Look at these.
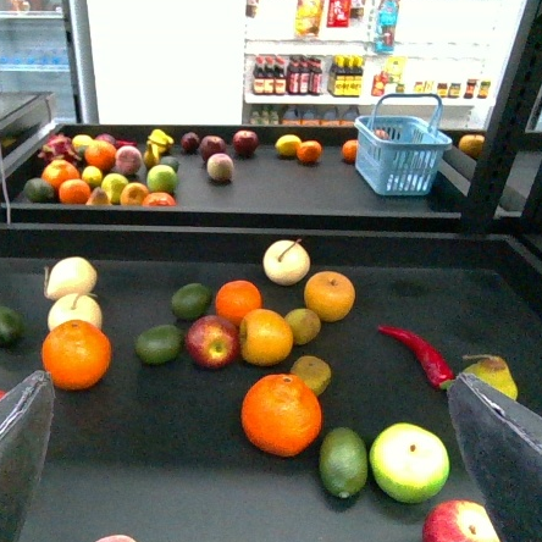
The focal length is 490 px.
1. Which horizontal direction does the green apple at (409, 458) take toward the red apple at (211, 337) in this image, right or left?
left
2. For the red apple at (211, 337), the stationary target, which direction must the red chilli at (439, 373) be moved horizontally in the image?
left
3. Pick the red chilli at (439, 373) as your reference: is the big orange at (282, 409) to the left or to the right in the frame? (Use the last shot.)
left
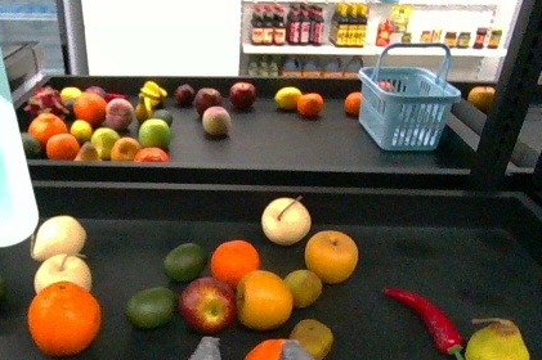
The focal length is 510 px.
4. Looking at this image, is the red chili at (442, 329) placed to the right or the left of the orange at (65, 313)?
right
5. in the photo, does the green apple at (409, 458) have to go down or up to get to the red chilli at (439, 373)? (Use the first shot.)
up
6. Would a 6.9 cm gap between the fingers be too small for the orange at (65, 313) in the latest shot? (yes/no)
yes
